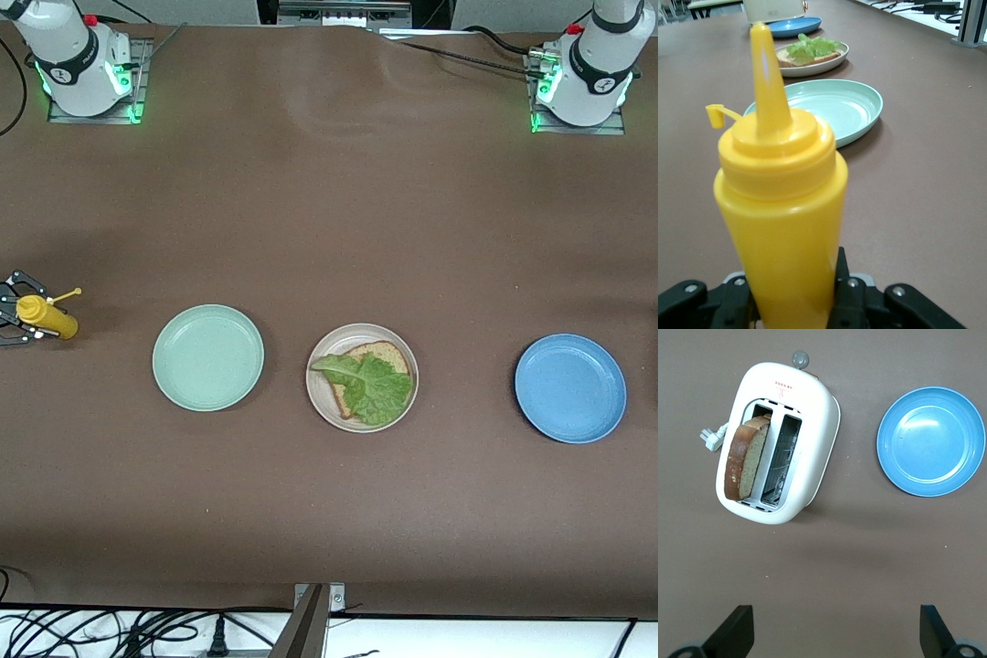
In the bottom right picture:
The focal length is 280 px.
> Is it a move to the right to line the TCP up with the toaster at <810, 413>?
No
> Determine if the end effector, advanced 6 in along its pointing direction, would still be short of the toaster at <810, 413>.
Yes
